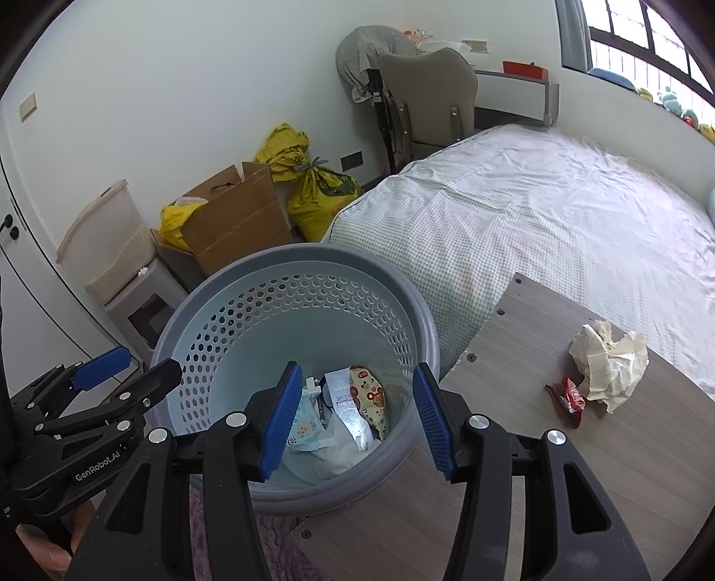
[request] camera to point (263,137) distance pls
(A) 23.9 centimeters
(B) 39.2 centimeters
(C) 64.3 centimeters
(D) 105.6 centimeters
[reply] (D) 105.6 centimeters
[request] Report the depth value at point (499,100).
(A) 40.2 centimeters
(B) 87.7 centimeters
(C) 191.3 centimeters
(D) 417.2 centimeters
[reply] (B) 87.7 centimeters
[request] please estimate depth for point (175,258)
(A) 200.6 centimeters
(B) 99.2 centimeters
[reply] (B) 99.2 centimeters
